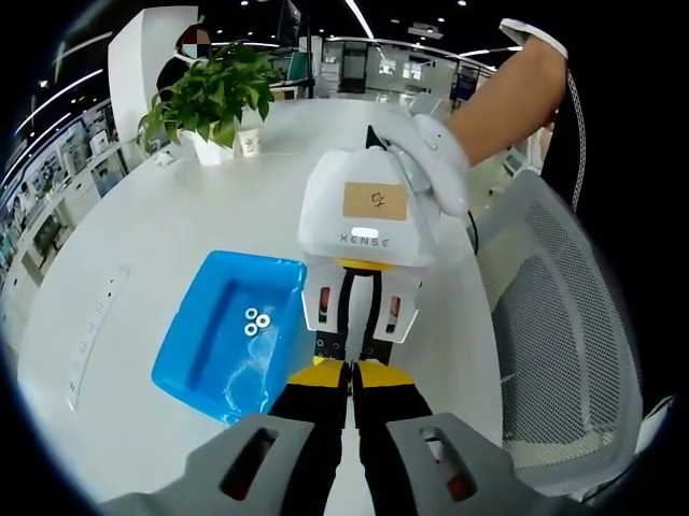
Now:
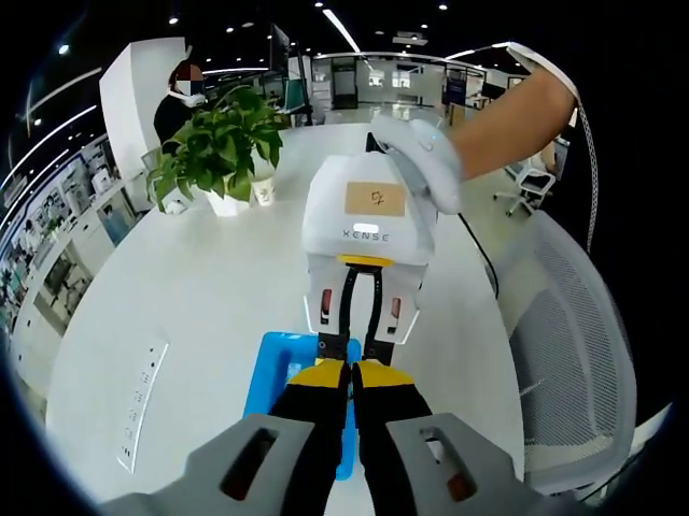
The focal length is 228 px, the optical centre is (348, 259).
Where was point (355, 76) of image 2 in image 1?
[366, 62]
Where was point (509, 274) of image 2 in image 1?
[494, 236]
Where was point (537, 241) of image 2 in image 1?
[527, 202]
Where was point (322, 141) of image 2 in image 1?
[322, 115]
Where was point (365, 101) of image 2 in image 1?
[372, 88]
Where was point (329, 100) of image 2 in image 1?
[337, 82]
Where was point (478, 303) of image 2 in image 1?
[457, 261]
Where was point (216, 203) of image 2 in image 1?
[201, 149]
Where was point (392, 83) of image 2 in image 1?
[402, 73]
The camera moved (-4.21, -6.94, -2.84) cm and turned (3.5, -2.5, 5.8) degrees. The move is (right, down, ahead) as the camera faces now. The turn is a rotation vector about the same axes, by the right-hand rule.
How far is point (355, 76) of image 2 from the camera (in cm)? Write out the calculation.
Match in image 1: (366, 62)
Lens distortion: too large to triangulate
Depth ~ 413.2 cm
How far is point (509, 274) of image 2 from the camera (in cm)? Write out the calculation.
Match in image 1: (494, 236)
Lens distortion: too large to triangulate
Depth ~ 34.3 cm
